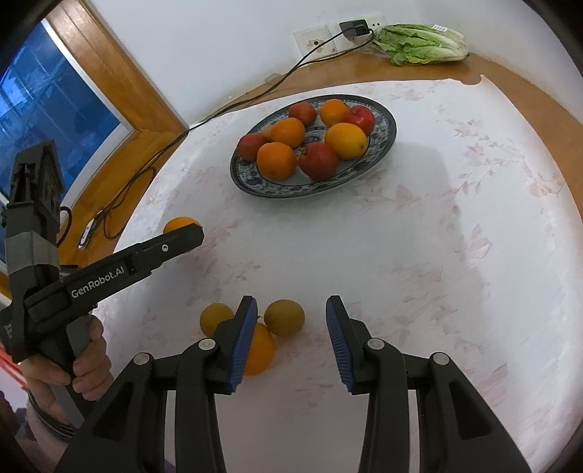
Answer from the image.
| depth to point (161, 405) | 6cm |
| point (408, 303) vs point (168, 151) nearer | Point (408, 303) |
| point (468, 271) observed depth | 11cm |
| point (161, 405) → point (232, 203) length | 19cm |
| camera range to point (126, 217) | 35cm |
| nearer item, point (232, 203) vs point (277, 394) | Point (277, 394) |
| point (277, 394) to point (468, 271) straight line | 14cm |
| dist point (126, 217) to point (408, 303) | 46cm |
